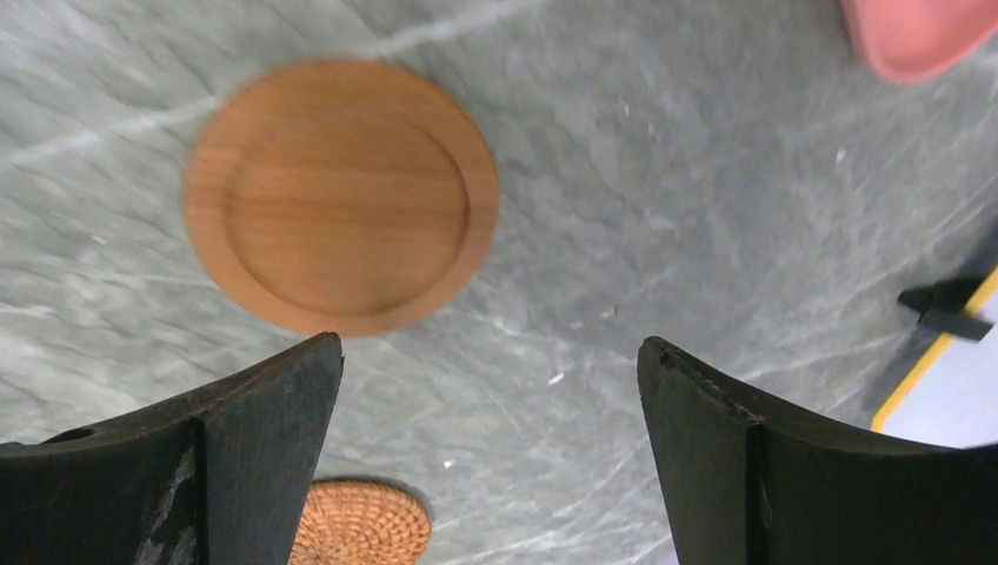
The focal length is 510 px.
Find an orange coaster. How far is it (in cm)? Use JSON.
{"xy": [341, 197], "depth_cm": 15.0}
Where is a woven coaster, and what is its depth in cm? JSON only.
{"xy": [365, 523], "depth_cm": 24.2}
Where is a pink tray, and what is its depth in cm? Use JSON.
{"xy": [912, 35], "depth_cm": 18.1}
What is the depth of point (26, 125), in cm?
12.0
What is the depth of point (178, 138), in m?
0.131
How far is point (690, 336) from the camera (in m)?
0.249
